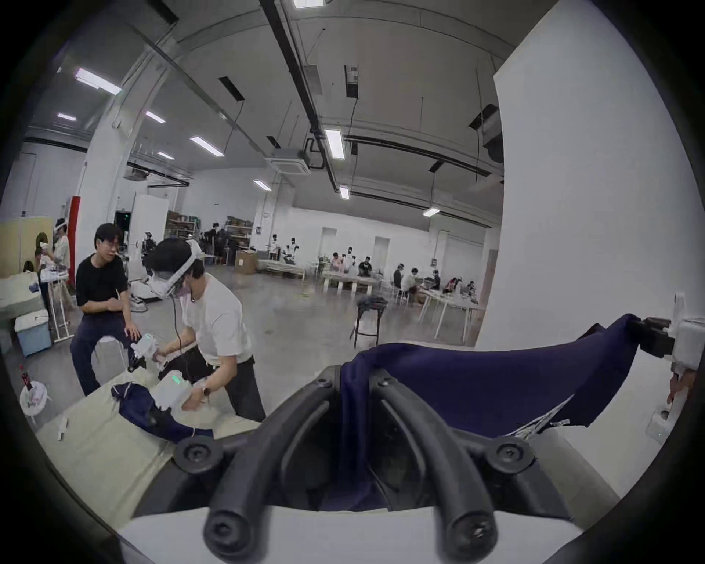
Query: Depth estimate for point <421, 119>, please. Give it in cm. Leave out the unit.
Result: 423.6
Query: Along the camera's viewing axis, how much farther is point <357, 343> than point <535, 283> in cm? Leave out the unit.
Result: 212.6
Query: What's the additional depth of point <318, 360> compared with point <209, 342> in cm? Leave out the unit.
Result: 157.8
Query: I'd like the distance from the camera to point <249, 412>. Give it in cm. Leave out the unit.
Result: 83.1
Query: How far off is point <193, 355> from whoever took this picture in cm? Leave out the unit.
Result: 94.0
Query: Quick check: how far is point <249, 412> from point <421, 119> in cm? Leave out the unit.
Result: 645.8
